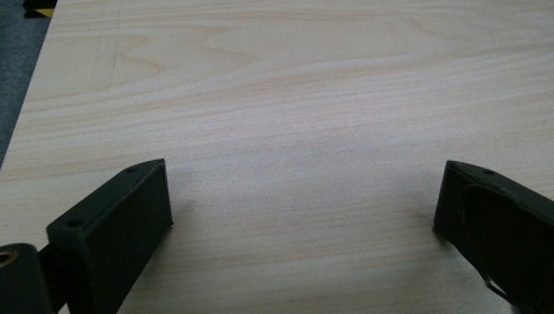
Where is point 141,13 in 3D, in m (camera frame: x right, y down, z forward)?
(-0.069, -0.074, 0.146)

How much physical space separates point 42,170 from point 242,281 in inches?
3.41

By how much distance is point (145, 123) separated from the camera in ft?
0.378

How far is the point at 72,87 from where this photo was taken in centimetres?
12.4

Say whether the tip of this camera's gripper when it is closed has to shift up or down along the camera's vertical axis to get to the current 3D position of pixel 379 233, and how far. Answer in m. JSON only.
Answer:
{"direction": "down", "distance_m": 0.019}

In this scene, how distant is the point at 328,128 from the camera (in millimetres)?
114

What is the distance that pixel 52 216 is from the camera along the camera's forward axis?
0.321ft

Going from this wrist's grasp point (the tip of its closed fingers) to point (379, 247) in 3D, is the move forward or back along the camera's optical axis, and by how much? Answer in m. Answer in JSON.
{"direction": "back", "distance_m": 0.019}

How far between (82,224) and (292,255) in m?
0.060

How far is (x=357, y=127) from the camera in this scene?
4.49 inches

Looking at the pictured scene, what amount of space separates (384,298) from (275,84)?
0.298ft

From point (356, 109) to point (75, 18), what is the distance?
14.8cm

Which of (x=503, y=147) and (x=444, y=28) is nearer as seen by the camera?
(x=503, y=147)

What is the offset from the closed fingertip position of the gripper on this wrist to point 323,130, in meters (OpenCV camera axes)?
(0.008, -0.017, 0.001)

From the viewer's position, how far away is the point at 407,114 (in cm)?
11.7

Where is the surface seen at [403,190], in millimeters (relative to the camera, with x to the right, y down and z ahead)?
(46, 12, 102)

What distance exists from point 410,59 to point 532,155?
6.1 centimetres

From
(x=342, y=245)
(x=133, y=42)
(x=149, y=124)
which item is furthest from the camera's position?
(x=133, y=42)

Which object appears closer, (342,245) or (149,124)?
(342,245)

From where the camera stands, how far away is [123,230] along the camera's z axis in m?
0.063

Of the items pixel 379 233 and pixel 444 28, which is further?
pixel 444 28

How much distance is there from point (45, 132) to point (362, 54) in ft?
0.462

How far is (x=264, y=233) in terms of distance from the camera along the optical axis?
95 mm

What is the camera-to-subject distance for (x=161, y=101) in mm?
120

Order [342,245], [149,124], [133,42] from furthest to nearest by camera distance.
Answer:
[133,42] > [149,124] > [342,245]

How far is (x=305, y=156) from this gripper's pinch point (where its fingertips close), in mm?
8

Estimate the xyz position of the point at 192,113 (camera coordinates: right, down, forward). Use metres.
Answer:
(-0.034, -0.018, 0.117)
